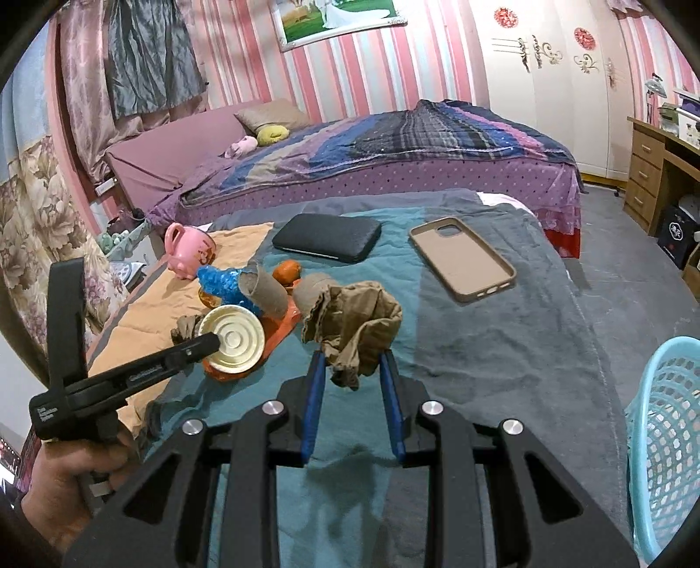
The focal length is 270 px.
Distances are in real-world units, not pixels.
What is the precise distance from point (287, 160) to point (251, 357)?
0.982 meters

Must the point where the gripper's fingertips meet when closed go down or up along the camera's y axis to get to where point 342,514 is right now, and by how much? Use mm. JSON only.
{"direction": "down", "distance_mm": 107}

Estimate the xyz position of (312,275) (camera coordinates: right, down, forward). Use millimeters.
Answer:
(-38, -12, 268)

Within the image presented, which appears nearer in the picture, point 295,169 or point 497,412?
point 497,412

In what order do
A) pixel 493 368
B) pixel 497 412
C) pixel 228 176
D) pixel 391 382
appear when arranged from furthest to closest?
pixel 228 176 > pixel 493 368 > pixel 497 412 > pixel 391 382

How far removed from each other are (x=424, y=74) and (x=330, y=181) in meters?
2.127

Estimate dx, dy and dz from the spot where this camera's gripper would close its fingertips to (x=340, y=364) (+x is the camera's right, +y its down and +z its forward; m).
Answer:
(-0.006, -0.004, -0.019)

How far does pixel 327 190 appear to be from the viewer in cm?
91.6

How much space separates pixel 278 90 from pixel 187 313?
303.0cm

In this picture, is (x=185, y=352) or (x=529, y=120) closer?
(x=185, y=352)

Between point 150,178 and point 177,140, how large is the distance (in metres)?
0.416

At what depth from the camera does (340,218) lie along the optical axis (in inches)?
15.31

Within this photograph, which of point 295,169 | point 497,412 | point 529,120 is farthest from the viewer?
point 529,120

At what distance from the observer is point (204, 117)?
1.700 meters

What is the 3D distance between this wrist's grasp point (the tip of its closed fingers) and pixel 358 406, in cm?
8.0

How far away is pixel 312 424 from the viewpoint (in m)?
0.079

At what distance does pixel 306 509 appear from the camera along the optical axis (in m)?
0.129

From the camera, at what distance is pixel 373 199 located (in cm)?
43.5

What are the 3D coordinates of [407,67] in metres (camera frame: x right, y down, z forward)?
(0.551, -2.126, 1.916)

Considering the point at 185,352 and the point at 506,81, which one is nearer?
the point at 185,352

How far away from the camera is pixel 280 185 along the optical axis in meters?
0.946

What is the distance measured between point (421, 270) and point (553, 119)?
7.553 feet

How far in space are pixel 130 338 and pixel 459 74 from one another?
295.2cm

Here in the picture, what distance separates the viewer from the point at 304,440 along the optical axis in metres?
0.069

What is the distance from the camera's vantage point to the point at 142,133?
3.901 ft

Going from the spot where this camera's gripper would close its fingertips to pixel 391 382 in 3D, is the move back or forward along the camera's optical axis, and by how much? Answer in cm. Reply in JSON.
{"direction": "back", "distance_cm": 3.5}

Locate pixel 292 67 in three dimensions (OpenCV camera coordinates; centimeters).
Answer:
(-62.1, -234.1, 210.7)
